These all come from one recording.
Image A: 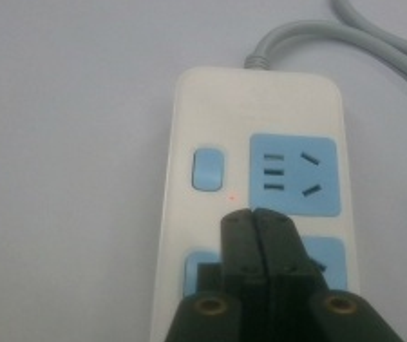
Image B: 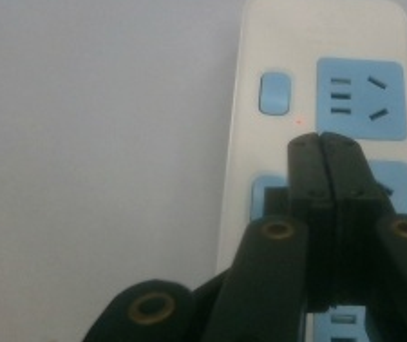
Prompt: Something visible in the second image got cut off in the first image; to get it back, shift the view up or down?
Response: down

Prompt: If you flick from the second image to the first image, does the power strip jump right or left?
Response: left

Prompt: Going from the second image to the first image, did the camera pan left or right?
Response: right

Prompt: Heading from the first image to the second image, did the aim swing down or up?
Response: down

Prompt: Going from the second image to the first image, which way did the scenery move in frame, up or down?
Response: down

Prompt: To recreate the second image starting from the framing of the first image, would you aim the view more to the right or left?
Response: left

